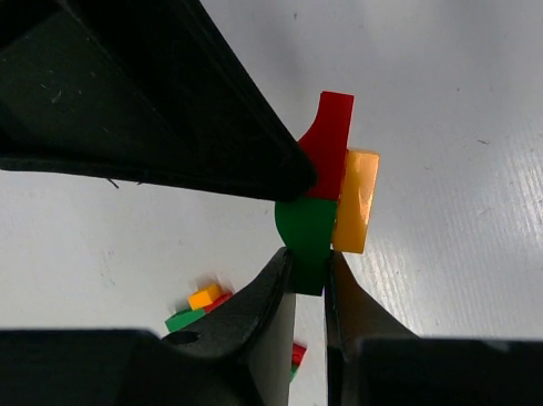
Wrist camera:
Check the length of the orange lego @ (x=355, y=201). Use cm. Use a full sentence. The length of the orange lego @ (x=355, y=201) is about 3 centimeters.
Give the 3D distance separating the orange lego @ (x=355, y=201) and the green lego @ (x=304, y=228). Use cm. Use a full sentence. The vector from the orange lego @ (x=355, y=201) to the green lego @ (x=304, y=228) has a length of 2 centimeters.
